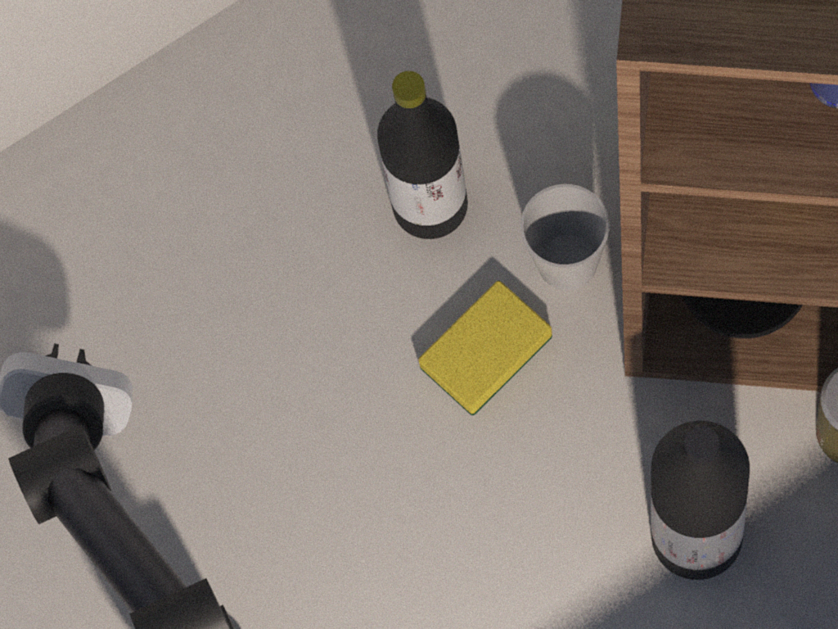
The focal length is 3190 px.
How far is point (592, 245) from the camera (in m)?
3.148
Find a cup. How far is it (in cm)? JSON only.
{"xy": [565, 234], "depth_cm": 316.3}
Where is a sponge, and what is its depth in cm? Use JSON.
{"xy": [485, 347], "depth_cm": 310.8}
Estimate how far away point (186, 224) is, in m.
3.200
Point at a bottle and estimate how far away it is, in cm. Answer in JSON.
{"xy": [699, 499], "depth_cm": 281.2}
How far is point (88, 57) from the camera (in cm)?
318.3
